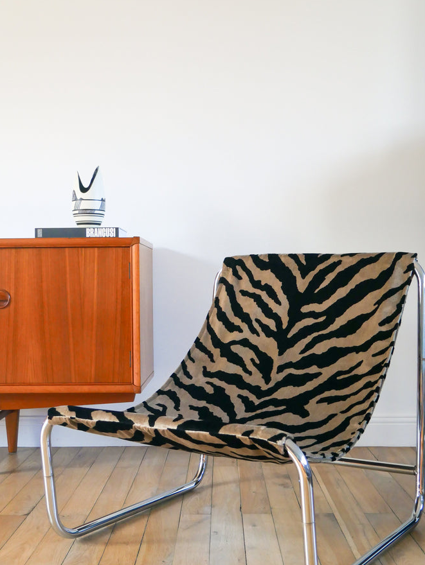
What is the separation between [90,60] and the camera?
7.86 ft

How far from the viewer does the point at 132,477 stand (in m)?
2.02

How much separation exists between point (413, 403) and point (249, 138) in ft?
4.08

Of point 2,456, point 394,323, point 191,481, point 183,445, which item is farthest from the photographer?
point 2,456

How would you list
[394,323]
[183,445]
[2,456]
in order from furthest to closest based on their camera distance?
[2,456]
[394,323]
[183,445]

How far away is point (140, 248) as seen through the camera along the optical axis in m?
2.02

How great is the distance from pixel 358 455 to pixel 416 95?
1420 mm

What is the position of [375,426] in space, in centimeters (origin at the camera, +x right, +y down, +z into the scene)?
(65, 58, 238)

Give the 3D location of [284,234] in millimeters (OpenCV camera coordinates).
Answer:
(288, -194, 2401)

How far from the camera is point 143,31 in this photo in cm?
238

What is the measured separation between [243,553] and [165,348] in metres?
1.09

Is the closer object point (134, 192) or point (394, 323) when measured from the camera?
point (394, 323)

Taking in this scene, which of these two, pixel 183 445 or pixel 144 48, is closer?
pixel 183 445

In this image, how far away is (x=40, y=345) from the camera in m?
1.98

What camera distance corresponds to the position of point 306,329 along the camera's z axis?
1704mm

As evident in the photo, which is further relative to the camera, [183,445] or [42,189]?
[42,189]

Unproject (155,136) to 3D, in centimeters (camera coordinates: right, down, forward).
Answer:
(-23, -58, 239)

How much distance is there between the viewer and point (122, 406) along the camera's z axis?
2.45 m

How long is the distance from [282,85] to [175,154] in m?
0.50

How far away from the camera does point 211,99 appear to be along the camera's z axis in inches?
94.0

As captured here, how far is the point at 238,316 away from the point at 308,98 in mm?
1063

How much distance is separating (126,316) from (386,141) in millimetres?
1243

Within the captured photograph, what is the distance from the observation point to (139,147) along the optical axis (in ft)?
7.87
